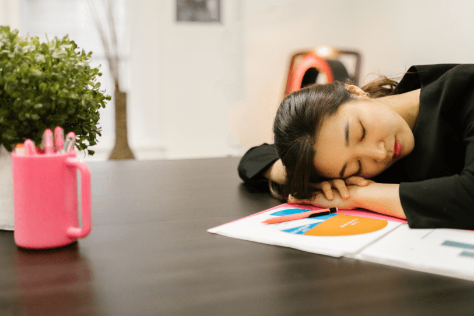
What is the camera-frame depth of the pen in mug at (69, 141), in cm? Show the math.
Edge pixels: (72, 131), (66, 151)
Physical span across the line of sight ≈ 2.9 cm
Apparent span = √((72 - 66)² + (151 - 131)²) = 21 px
Focal length ≈ 420 px
Depth = focal length × physical span / apparent span = 420 × 2.9 / 21 = 58.0 cm
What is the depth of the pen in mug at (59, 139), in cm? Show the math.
Edge pixels: (58, 126), (59, 151)
Physical span across the line of sight ≈ 3.3 cm
Apparent span = √((59 - 58)² + (151 - 126)²) = 25 px
Depth = focal length × physical span / apparent span = 420 × 3.3 / 25 = 55.4 cm
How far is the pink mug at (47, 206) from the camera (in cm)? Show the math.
Edge pixels: (53, 153), (53, 248)
Physical span across the line of sight ≈ 12.0 cm
Apparent span = 248 - 153 = 95 px
Depth = focal length × physical span / apparent span = 420 × 12.0 / 95 = 53.1 cm
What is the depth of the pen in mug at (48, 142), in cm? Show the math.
Edge pixels: (47, 128), (48, 154)
Physical span across the line of sight ≈ 3.3 cm
Apparent span = √((48 - 47)² + (154 - 128)²) = 26 px
Depth = focal length × physical span / apparent span = 420 × 3.3 / 26 = 53.3 cm
